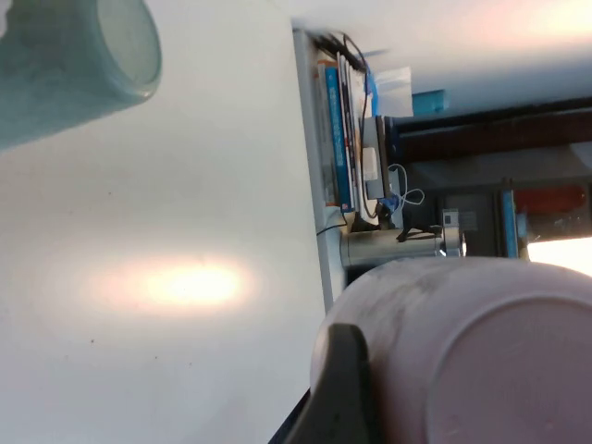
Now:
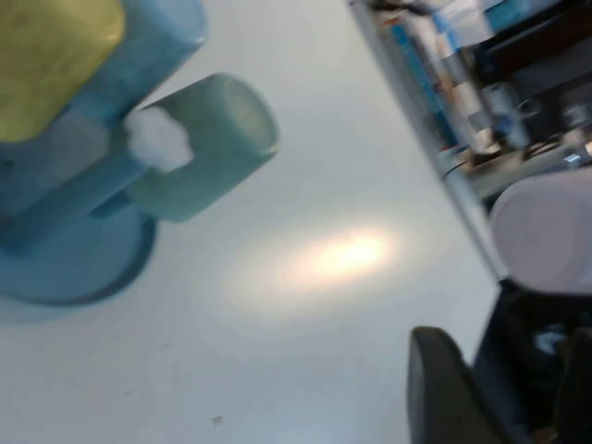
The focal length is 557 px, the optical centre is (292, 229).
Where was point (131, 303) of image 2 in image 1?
out of view
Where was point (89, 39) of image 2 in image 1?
out of view
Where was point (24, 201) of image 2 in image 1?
out of view
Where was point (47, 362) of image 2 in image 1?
out of view
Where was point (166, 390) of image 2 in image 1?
out of view
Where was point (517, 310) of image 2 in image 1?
hidden
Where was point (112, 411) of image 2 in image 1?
out of view
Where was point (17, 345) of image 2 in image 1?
out of view
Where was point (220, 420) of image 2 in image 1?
out of view
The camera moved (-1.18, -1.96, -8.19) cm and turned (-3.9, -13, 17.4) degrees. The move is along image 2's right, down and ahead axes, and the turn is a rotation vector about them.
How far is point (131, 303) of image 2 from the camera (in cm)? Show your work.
Same point in image 1: out of view, so can't triangulate
Depth by eye ≈ 41.2 cm
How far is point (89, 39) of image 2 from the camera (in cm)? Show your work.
Same point in image 1: out of view, so can't triangulate
Depth by eye ≈ 24.3 cm
